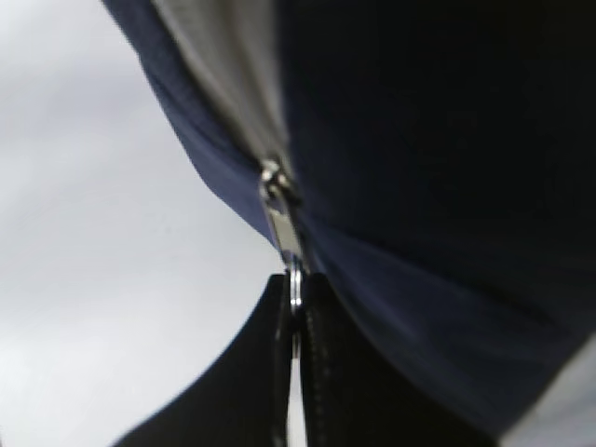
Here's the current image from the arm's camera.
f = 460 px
Nearer to camera: point (321, 278), or point (169, 360)? point (321, 278)
Is the distance from the camera to point (9, 300) smaller than the distance from the camera to point (230, 382)? Reply YES or NO. NO
Ranking point (232, 358) and point (65, 367) by distance from the camera, which comes out farther? point (65, 367)
What's the z-distance of point (147, 257) from the camera (centimetres)? 19.8 cm
Taking depth into account, what's the distance between point (321, 278) and point (65, 367) (centimetres)? 12.9 cm
